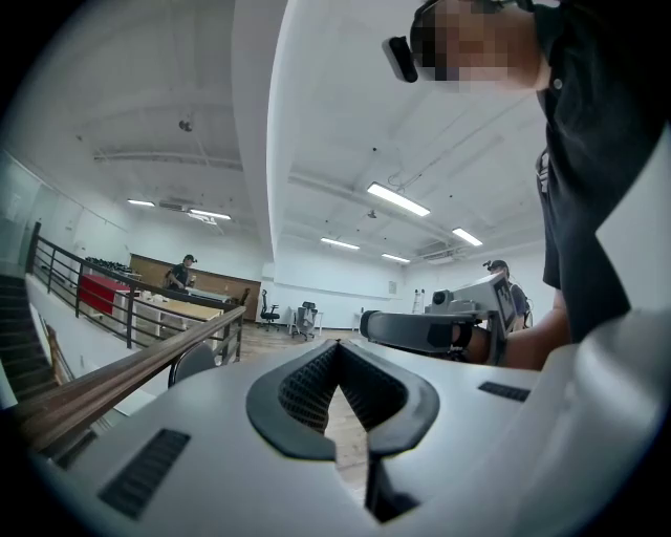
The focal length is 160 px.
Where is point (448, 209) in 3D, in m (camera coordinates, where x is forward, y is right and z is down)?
(3.384, 2.870, -1.379)

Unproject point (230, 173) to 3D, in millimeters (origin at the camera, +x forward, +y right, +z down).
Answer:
(2786, -2267, -1956)

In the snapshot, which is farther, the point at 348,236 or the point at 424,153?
the point at 348,236

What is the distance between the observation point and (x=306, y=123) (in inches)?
75.37

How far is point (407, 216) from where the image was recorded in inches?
152.39

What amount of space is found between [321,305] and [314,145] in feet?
16.307

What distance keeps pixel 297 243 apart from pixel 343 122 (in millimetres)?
4351

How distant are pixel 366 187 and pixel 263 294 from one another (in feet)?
14.122

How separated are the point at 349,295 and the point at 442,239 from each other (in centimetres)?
390.4

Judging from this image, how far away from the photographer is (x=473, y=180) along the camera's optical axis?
7.723 ft

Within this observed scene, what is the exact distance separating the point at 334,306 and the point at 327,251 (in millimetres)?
2164

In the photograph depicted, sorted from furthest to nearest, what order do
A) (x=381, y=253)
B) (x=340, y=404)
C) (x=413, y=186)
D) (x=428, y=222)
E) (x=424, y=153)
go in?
1. (x=381, y=253)
2. (x=428, y=222)
3. (x=413, y=186)
4. (x=424, y=153)
5. (x=340, y=404)

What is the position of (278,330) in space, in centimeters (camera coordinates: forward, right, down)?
(449.8, -173.6, 207.7)

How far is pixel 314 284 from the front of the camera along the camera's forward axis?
573.3 cm

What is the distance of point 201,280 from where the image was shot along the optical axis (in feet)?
14.320

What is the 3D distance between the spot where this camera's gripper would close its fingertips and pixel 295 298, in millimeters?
5665

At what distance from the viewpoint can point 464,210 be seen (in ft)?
10.632

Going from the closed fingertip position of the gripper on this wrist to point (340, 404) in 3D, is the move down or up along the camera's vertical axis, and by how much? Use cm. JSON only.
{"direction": "down", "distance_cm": 160.0}

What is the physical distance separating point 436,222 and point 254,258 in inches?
232.63

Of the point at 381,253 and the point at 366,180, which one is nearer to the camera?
the point at 366,180

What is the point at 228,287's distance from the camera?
184.06 inches

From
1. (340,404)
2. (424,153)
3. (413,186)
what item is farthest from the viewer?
(413,186)

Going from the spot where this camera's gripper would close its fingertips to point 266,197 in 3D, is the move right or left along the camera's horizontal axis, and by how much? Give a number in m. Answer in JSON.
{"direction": "left", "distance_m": 0.716}

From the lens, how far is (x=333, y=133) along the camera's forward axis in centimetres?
207.9

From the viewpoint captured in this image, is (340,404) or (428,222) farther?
(428,222)

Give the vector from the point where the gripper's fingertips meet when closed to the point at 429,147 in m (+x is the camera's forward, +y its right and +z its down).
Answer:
(1.890, 1.532, -1.951)

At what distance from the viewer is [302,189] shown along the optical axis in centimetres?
340.8
